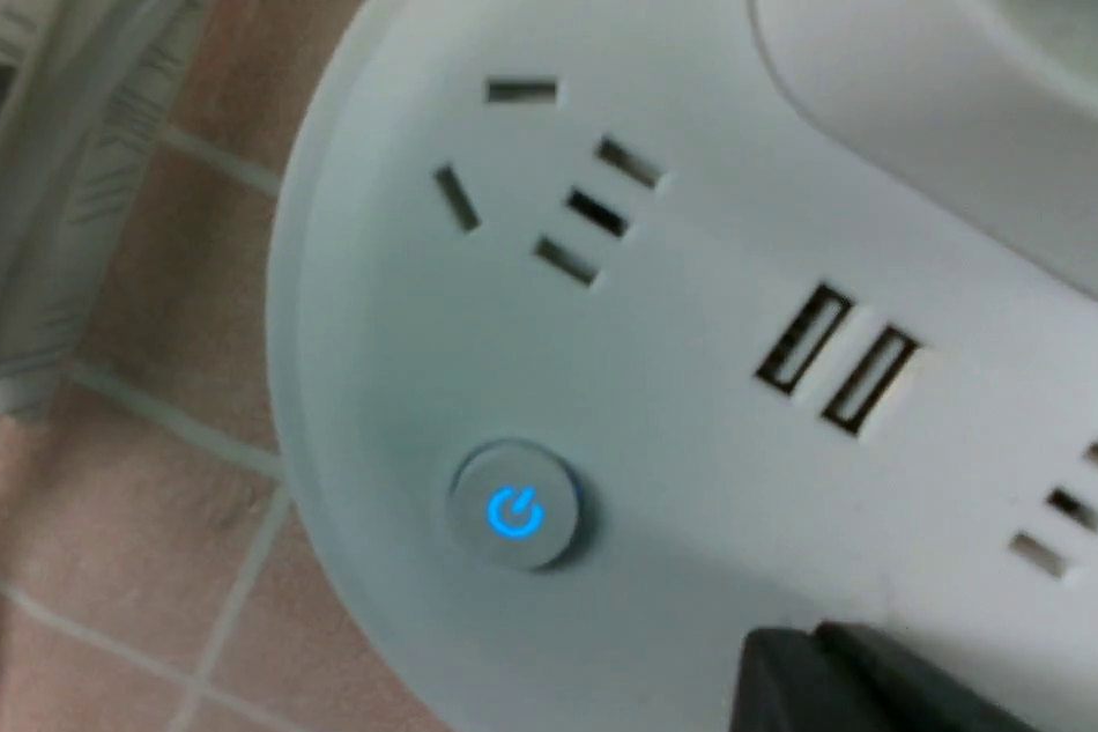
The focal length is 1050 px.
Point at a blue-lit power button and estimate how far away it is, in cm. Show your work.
Location: (512, 501)
Edges: (453, 483), (577, 524)
Span in the image = √((577 - 453)² + (524 - 483)²) = 131 px
Real span ≈ 1.5 cm
Distance from the camera = focal length · real span / span in the image = 1050 · 1.5 / 131 = 12.0 cm
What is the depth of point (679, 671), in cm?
12.8
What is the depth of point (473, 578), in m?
0.13
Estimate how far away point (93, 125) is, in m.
0.15
